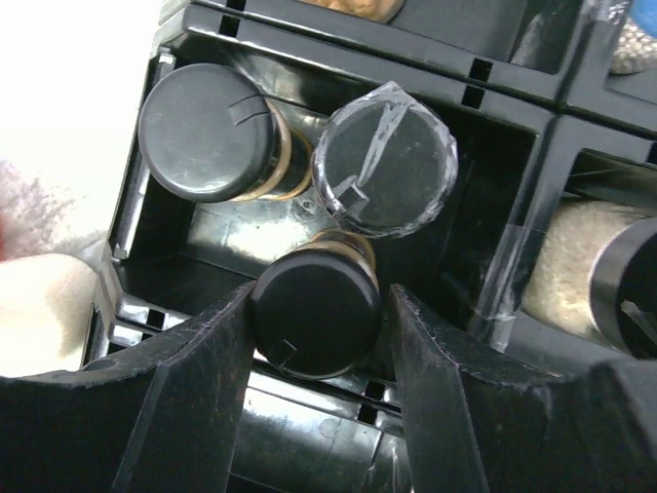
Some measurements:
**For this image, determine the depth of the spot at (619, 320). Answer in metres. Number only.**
0.120

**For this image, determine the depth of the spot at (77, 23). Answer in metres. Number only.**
0.225

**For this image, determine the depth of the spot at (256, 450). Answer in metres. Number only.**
0.242

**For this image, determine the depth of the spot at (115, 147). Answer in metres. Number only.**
0.231

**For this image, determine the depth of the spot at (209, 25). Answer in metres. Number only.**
0.143

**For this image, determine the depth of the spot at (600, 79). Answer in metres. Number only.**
0.130

